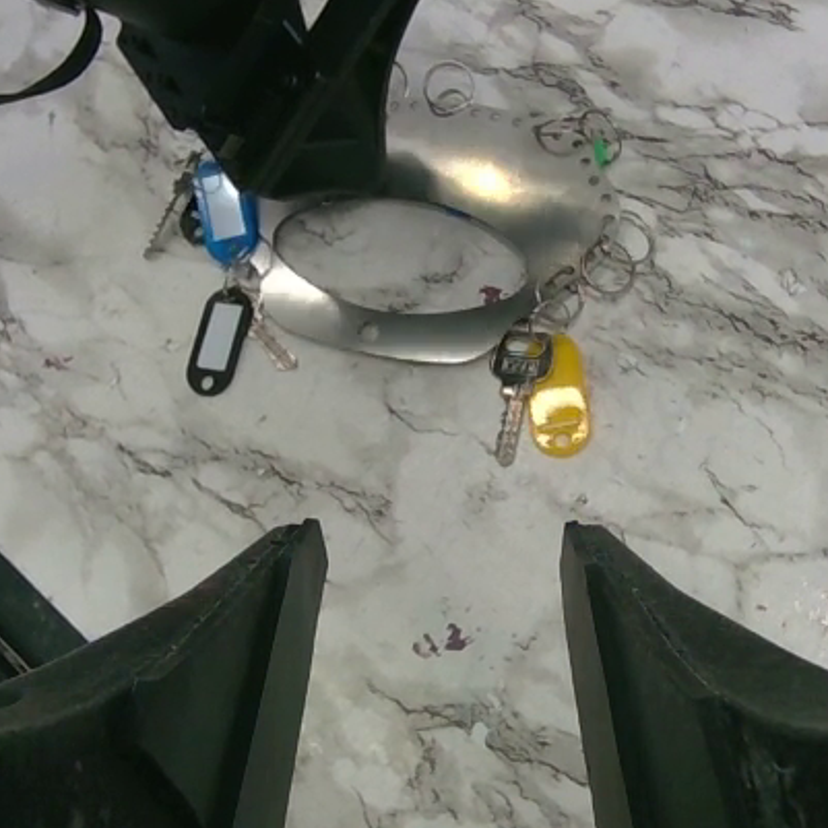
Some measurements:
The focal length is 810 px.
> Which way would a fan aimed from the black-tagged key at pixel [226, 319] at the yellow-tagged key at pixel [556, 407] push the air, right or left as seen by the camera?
right
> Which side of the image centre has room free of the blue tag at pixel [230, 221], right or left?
right
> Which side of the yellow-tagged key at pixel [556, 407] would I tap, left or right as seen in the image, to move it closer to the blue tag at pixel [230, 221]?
right
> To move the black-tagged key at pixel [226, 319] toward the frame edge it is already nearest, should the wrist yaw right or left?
right
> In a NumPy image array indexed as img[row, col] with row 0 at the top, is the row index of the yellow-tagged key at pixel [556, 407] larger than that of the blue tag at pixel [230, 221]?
yes
